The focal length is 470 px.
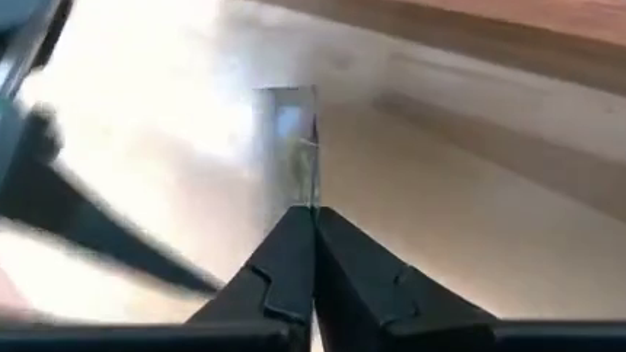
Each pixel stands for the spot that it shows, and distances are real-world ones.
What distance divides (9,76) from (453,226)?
0.119 meters

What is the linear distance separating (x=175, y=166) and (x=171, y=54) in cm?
5.1

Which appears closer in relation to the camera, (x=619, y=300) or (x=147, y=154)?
(x=619, y=300)

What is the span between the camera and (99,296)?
22.6cm

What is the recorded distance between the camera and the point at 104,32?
0.237 metres

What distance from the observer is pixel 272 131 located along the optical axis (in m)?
0.168

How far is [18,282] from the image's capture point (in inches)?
10.84

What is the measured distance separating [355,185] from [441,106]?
0.115 ft

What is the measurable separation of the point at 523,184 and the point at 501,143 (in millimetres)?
12

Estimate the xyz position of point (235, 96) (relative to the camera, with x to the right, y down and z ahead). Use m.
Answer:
(-0.031, -0.031, 0.181)

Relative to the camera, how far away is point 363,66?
0.493 ft

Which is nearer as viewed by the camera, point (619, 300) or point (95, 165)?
point (619, 300)

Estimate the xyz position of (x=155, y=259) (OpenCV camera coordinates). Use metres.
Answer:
(-0.047, 0.025, 0.136)

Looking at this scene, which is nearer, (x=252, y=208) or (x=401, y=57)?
(x=401, y=57)

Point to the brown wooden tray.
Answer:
[453,13]

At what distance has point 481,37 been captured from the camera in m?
0.128

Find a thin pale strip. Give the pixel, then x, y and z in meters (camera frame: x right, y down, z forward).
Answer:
(293, 150), at (-0.007, -0.009, 0.163)

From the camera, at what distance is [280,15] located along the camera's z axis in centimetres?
17.0

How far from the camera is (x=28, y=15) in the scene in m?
0.102
